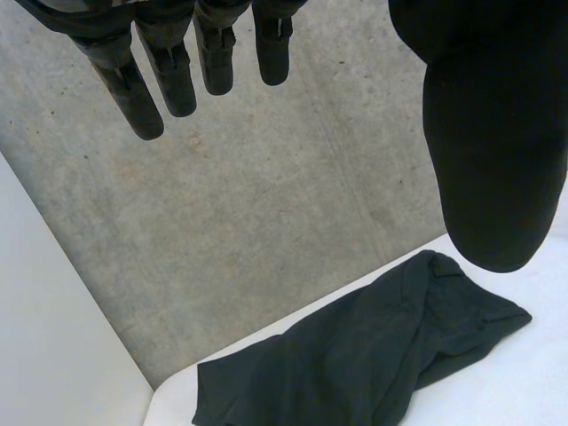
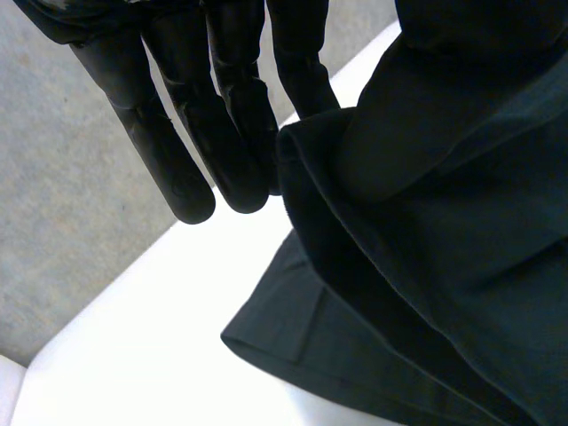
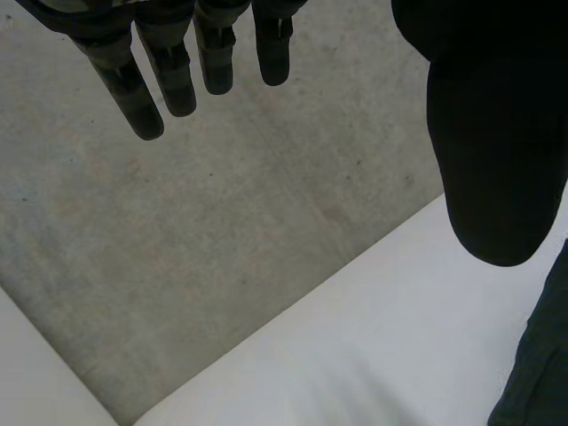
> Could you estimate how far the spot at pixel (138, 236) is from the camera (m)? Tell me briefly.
Looks like 0.676 m.
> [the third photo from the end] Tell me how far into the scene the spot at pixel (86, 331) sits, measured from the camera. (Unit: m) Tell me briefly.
Looks like 0.609 m.
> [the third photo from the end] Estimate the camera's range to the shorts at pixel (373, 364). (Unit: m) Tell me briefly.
Estimated at 0.435 m.
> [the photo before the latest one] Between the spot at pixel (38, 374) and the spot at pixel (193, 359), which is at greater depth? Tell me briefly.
I'd go with the spot at pixel (38, 374).
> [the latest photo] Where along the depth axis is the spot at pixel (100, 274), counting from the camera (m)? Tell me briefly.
Roughly 0.668 m.
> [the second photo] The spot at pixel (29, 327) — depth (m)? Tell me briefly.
Roughly 0.695 m from the viewpoint.
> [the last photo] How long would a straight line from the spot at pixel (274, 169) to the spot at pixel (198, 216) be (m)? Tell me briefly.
It comes to 0.182 m.
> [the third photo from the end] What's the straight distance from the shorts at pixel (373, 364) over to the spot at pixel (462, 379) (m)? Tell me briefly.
0.103 m
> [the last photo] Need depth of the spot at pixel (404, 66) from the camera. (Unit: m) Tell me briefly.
I'd estimate 0.751 m.
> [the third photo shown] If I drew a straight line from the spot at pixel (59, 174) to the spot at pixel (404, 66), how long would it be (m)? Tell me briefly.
Roughly 0.731 m in a straight line.
